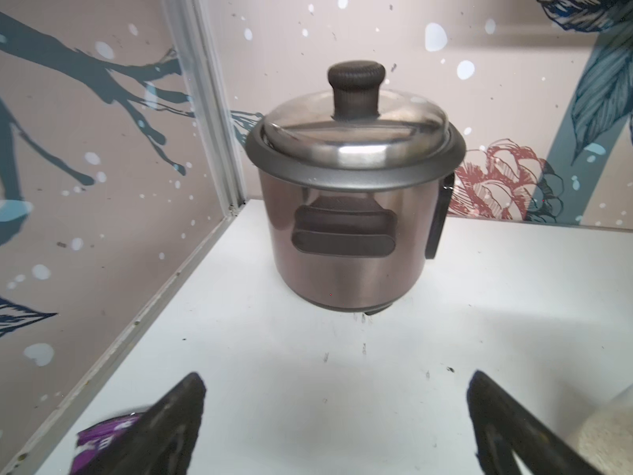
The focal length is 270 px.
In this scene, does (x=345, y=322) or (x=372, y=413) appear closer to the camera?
(x=372, y=413)

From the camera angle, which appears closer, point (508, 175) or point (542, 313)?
point (542, 313)

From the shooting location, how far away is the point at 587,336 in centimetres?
26.6

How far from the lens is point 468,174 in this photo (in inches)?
17.42

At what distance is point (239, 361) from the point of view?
275 mm

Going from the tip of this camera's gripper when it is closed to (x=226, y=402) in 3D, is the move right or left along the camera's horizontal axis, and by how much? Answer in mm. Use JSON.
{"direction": "left", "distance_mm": 86}

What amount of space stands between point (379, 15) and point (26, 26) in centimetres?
37.5

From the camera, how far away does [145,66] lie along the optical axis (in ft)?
1.181

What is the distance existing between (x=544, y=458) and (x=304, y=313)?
26.5 cm

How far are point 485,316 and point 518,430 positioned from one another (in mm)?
269

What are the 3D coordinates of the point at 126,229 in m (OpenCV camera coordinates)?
(-0.242, -0.010, 0.359)

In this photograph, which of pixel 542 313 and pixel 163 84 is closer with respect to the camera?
pixel 542 313

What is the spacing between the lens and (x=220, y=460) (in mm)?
215

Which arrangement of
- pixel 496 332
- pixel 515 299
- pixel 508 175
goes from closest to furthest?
pixel 496 332 → pixel 515 299 → pixel 508 175

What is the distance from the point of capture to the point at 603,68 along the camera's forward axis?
32.8cm

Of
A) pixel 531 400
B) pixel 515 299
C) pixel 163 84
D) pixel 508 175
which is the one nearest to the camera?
pixel 531 400

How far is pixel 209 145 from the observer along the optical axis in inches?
18.92

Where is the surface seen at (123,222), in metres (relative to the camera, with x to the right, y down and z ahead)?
(-0.242, -0.018, 0.354)

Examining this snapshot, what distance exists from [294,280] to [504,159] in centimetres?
39.2

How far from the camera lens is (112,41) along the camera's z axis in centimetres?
31.7

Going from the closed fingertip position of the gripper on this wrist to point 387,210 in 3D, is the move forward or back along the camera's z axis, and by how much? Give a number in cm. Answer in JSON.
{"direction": "forward", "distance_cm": 10.8}

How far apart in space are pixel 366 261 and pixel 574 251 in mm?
350

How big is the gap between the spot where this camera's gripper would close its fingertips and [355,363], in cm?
18.4

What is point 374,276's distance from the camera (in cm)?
24.9

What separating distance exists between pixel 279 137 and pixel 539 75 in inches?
15.40

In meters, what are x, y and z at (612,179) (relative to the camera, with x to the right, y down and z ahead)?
(0.471, -0.087, 0.391)

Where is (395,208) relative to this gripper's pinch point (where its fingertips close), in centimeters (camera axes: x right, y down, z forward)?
(5.6, -7.0, 11.1)
